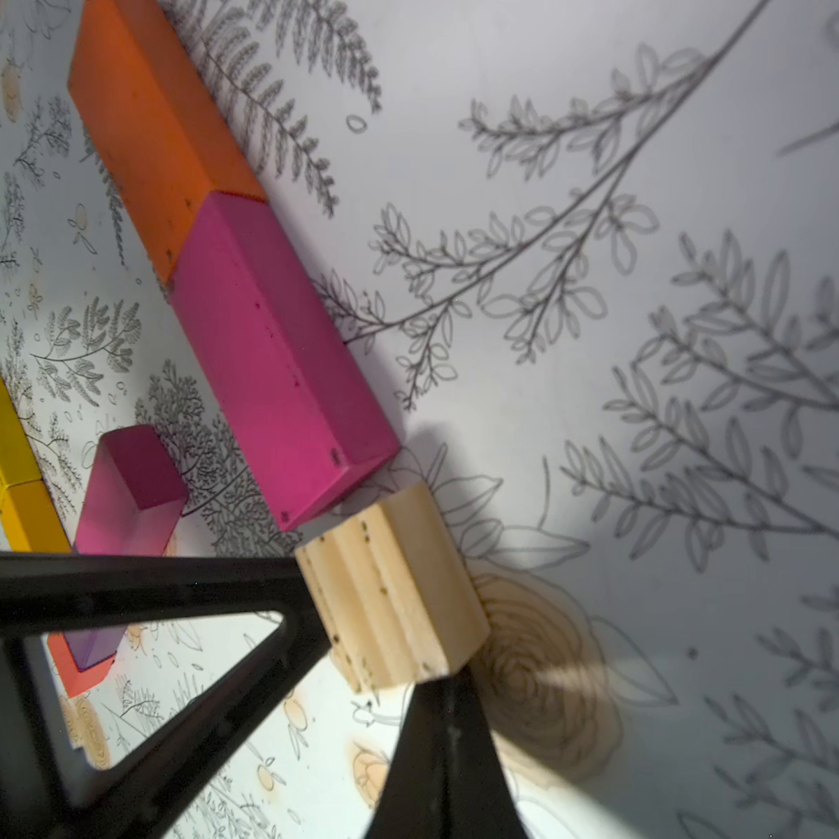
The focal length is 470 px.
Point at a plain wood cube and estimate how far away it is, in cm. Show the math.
Pixel: (385, 589)
Edges: (326, 629), (464, 564)
Apparent span = √((464 - 326)² + (629 - 564)²) = 153 px
True span ≈ 3.0 cm
Distance = focal length × true span / apparent span = 470 × 3.0 / 153 = 9.2 cm
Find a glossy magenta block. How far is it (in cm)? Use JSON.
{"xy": [268, 349], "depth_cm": 9.0}
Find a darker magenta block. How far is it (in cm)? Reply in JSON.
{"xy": [131, 486], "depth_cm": 13.9}
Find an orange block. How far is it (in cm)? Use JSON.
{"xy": [154, 130], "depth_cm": 10.2}
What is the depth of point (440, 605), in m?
0.083
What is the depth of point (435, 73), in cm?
7.7
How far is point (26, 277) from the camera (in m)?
0.199
